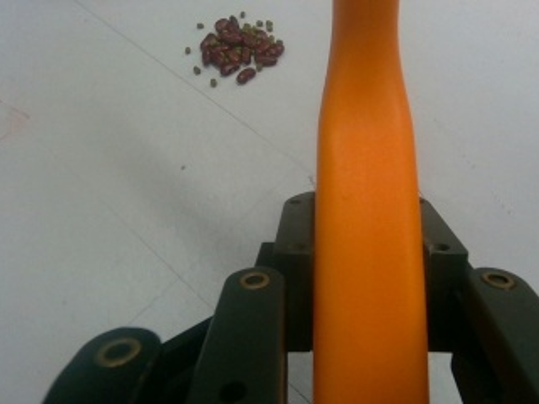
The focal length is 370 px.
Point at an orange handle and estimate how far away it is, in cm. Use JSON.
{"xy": [369, 290], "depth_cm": 7.3}
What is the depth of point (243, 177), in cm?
21.6
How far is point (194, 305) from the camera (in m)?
0.181
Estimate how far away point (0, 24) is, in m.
0.269
